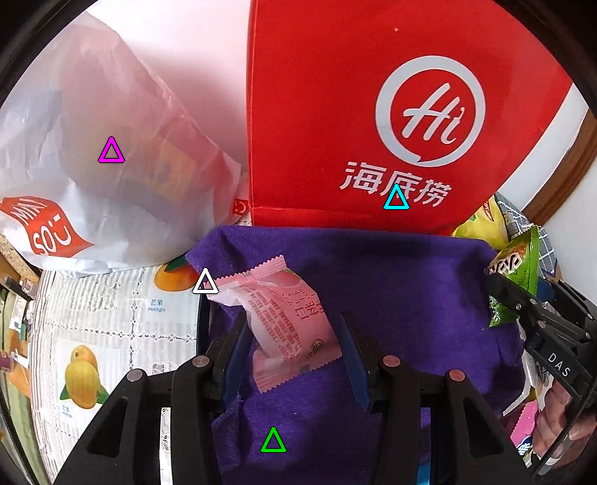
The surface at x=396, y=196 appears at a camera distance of 16.7 centimeters.
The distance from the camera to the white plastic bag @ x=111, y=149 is 8.2 centimeters.
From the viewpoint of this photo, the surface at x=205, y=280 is 15.6 centimeters away.
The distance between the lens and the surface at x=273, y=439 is 13.3 centimeters.
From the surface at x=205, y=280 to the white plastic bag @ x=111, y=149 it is 11.0 centimeters.
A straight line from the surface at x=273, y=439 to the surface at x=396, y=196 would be 21.2 centimeters long.
